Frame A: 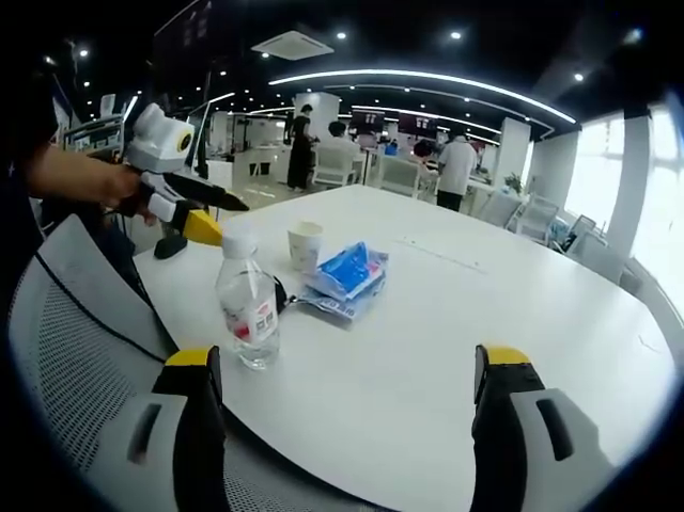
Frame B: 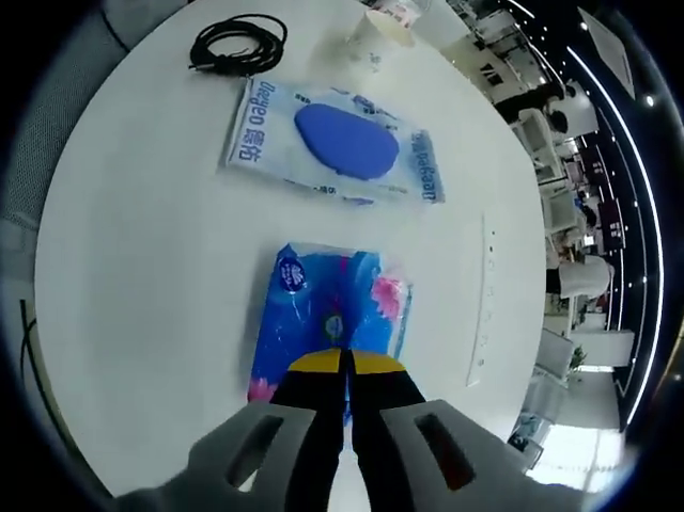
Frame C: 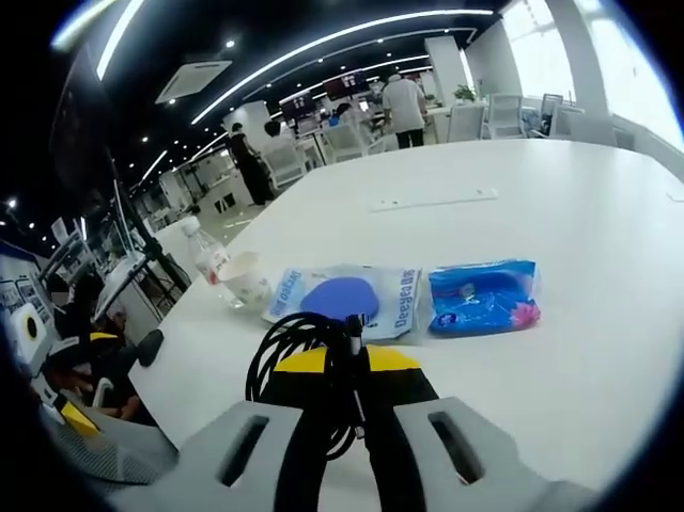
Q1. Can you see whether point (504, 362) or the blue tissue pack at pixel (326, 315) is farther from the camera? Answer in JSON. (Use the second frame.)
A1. {"estimate": "point (504, 362)"}

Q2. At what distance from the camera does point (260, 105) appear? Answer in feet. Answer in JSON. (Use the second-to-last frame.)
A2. {"estimate_ft": 0.5}

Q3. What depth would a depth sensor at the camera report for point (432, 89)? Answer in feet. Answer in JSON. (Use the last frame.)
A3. {"estimate_ft": 13.4}

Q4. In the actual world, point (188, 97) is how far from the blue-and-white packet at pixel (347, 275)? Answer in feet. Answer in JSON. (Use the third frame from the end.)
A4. {"estimate_ft": 22.2}

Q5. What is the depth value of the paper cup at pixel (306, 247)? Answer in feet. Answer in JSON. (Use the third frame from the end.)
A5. {"estimate_ft": 1.4}

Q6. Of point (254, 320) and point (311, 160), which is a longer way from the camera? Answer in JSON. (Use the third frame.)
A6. {"estimate": "point (311, 160)"}

